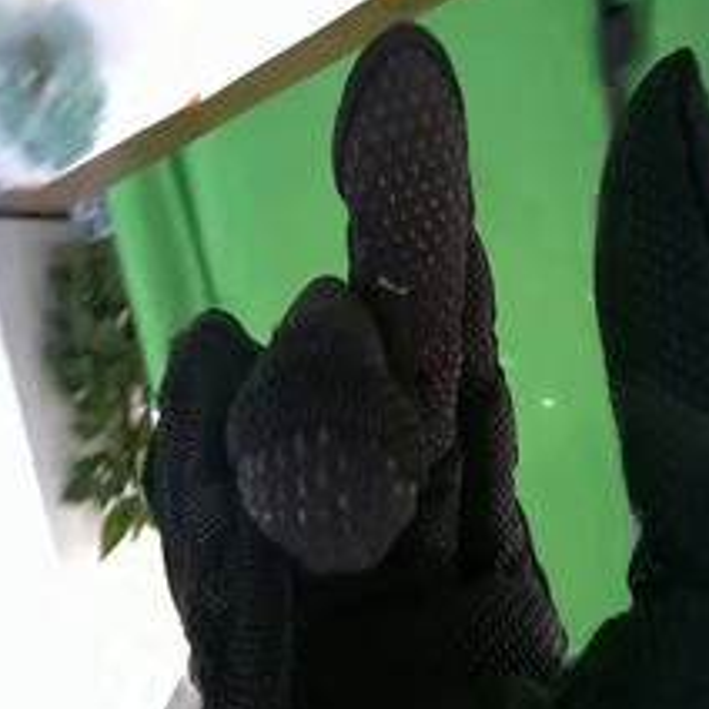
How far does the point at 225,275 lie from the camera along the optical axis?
1.285 metres

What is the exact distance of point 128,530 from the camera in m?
2.654

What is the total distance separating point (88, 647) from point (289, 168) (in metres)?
2.491

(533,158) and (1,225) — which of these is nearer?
(533,158)

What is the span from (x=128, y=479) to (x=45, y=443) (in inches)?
19.14

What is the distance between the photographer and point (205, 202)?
1.271m

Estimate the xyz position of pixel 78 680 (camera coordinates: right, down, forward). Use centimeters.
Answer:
(-177.6, 118.2, 246.7)

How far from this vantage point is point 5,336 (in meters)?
2.322

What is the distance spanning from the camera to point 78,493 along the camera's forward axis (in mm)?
2530

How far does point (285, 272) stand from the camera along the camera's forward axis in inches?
49.11

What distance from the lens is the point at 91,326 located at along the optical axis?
8.298ft

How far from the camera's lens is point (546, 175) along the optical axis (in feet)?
3.384

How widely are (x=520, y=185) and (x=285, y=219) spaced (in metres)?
0.709

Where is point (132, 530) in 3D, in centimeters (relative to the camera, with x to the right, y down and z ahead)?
(-156.1, 69.4, 268.0)

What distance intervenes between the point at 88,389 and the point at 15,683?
43.18 inches

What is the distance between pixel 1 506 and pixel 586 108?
323.2 cm

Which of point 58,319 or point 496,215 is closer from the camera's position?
point 496,215

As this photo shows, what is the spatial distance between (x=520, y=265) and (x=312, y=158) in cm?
64.8

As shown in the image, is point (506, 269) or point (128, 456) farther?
point (128, 456)

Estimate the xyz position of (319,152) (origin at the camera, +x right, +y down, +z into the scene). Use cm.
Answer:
(-11.0, -35.6, 118.4)

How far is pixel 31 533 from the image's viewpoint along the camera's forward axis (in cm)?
238.4
